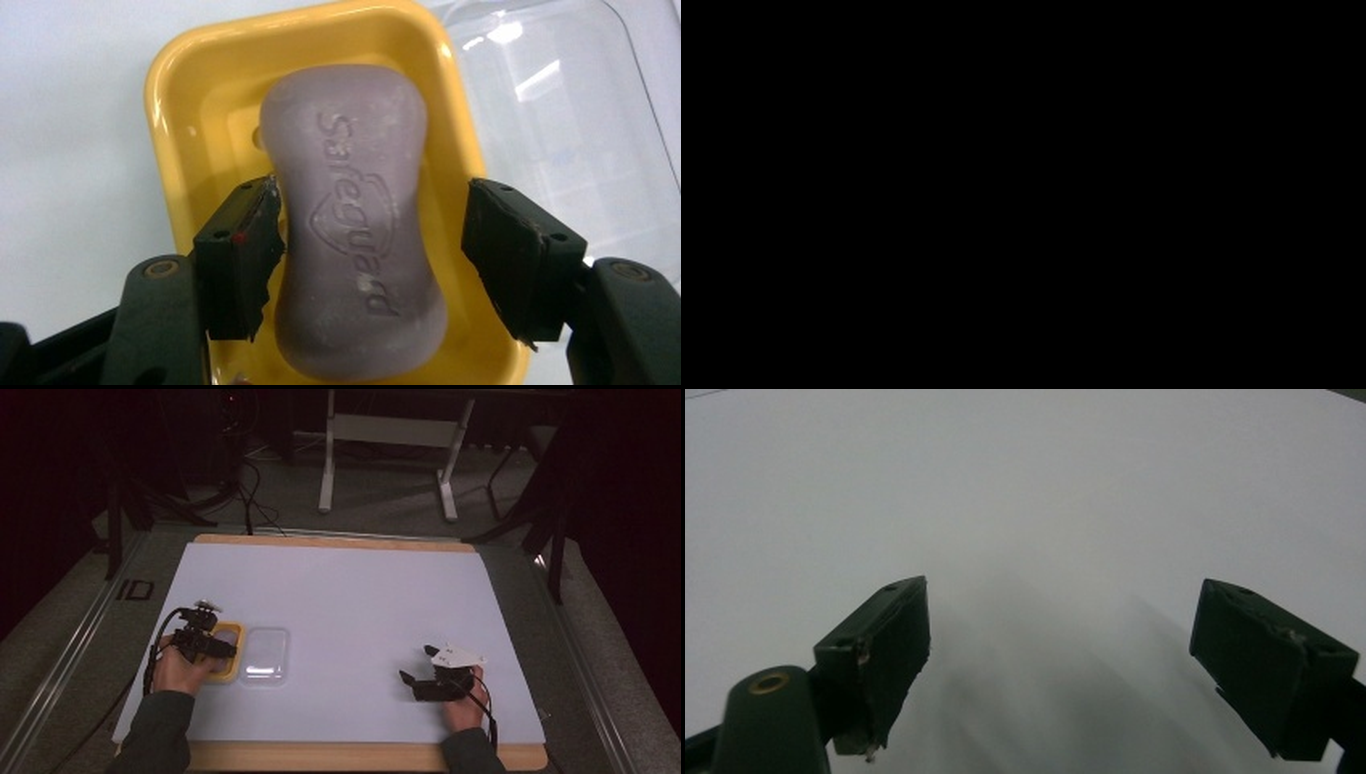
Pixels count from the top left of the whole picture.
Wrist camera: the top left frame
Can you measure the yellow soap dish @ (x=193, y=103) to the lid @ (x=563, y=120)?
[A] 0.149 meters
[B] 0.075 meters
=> A
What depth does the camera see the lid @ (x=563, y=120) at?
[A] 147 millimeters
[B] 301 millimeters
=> A
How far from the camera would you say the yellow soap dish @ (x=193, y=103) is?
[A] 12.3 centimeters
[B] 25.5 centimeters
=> A
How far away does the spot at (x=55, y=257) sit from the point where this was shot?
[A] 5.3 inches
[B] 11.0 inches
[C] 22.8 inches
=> A
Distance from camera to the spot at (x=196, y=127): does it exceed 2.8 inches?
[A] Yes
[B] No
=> A
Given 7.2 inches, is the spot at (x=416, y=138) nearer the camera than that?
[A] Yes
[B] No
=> A
